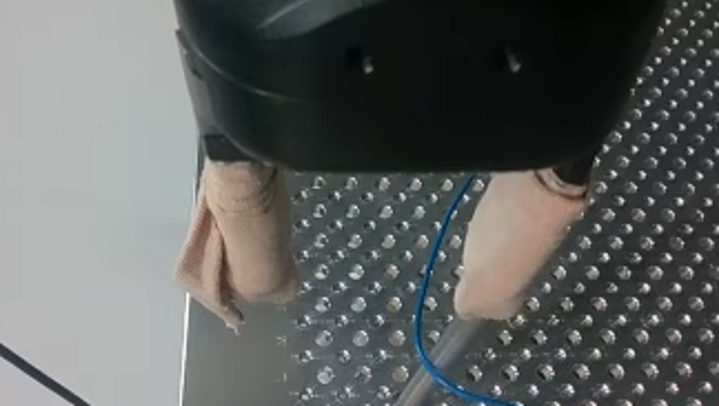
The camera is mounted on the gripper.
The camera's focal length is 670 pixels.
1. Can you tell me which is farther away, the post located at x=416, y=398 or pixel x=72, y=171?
pixel x=72, y=171
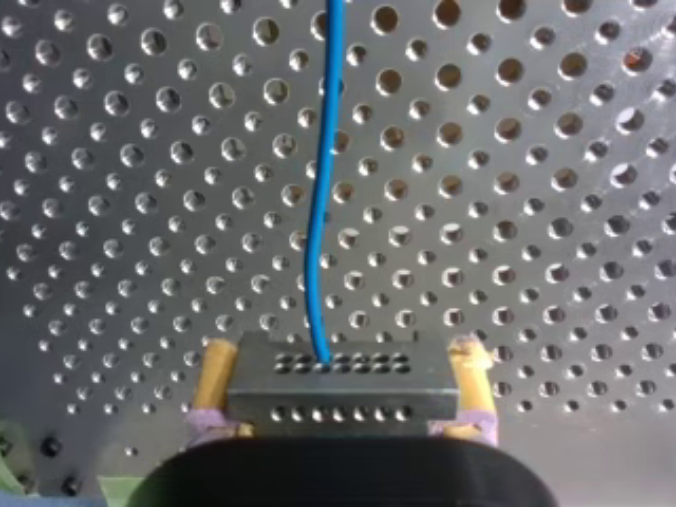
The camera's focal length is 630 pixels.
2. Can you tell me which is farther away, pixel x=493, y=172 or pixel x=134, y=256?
pixel x=134, y=256
